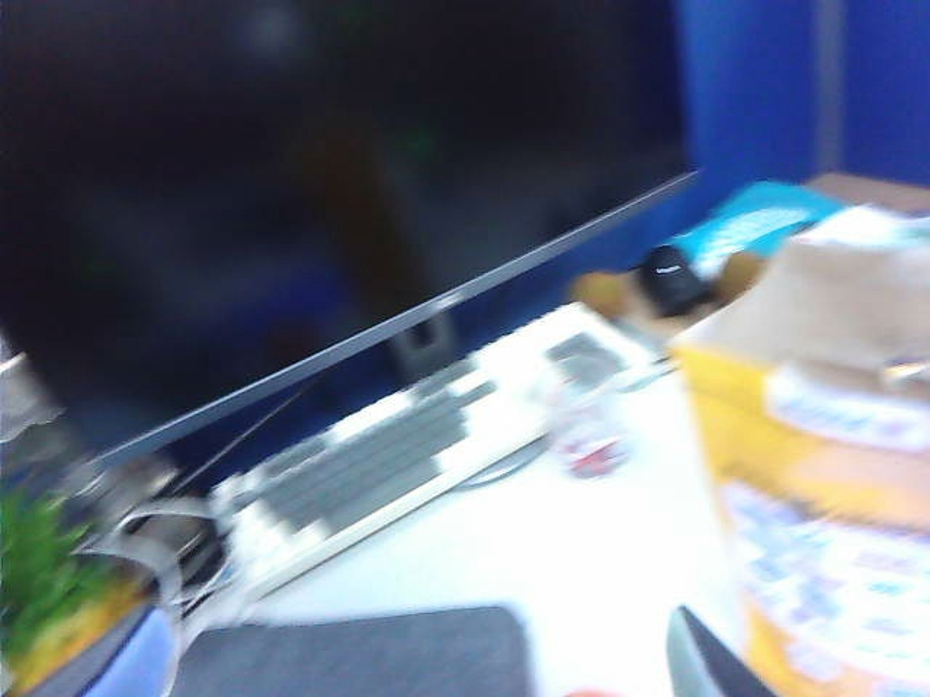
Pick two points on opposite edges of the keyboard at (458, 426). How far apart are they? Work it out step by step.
True span: about 43.6 cm
Endpoints: (231, 544), (627, 339)
Span in the image = sqrt((627 - 231)^2 + (544 - 339)^2) = 446 px
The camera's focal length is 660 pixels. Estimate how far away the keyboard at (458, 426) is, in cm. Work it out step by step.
Depth = focal length * true span / span in the image = 660 * 43.6 / 446 = 64.5 cm
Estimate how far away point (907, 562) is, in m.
0.260
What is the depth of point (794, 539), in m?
0.296
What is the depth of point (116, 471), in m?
0.556
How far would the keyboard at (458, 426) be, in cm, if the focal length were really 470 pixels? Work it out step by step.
Depth = focal length * true span / span in the image = 470 * 43.6 / 446 = 45.9 cm
